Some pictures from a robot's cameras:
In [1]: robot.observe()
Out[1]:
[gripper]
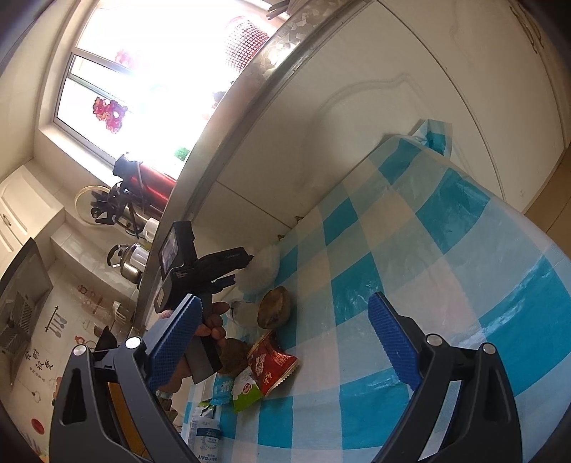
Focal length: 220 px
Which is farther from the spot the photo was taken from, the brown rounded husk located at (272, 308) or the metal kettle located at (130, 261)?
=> the metal kettle
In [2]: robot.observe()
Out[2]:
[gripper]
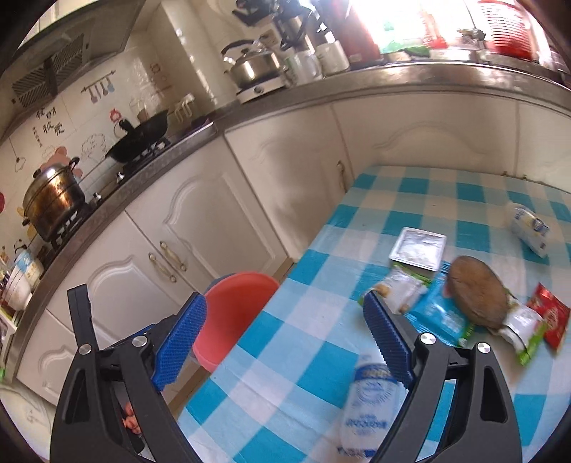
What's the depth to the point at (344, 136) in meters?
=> roughly 0.459 meters
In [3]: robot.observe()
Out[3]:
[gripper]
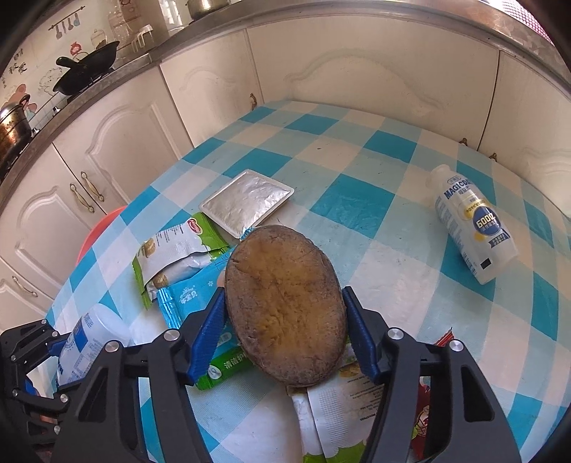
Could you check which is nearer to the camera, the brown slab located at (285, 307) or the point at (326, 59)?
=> the brown slab located at (285, 307)
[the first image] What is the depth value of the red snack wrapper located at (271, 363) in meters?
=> roughly 0.196 meters
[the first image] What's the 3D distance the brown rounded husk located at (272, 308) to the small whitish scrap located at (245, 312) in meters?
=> roughly 0.065 meters
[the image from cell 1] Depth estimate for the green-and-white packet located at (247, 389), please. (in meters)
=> roughly 0.199 meters
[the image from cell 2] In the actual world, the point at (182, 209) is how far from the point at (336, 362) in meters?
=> roughly 0.620 meters
